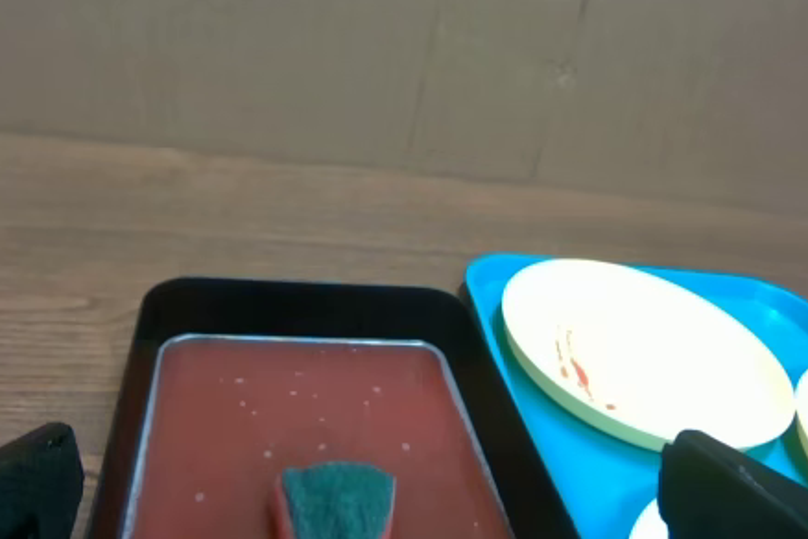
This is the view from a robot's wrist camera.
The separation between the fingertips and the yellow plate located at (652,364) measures 370 millimetres.
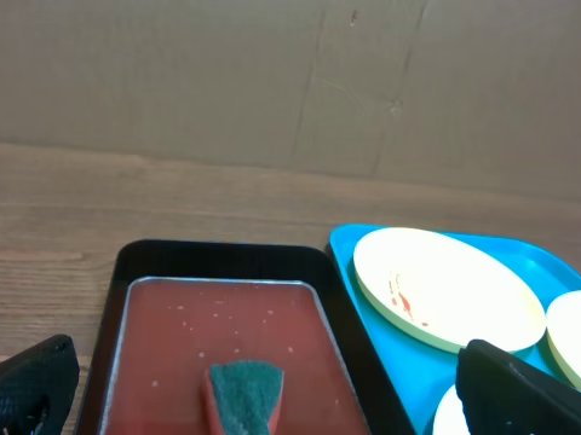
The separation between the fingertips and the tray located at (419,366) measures 273 millimetres.
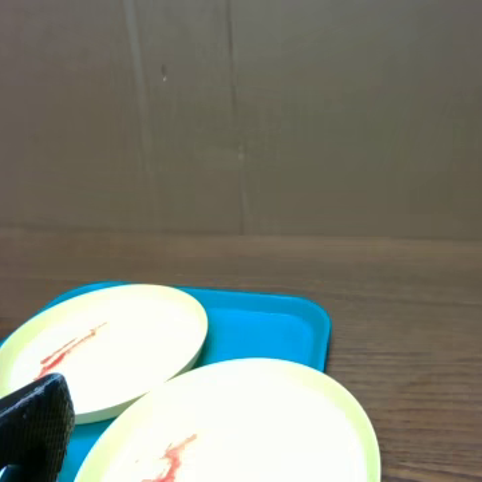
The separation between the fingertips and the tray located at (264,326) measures 336 millimetres.
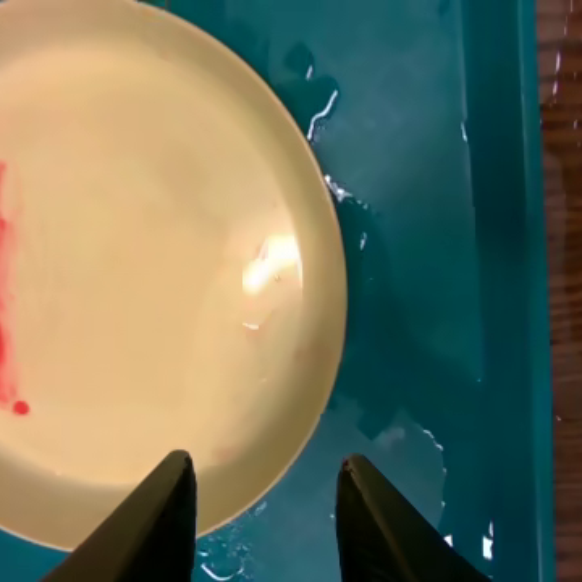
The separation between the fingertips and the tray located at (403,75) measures 129 millimetres.
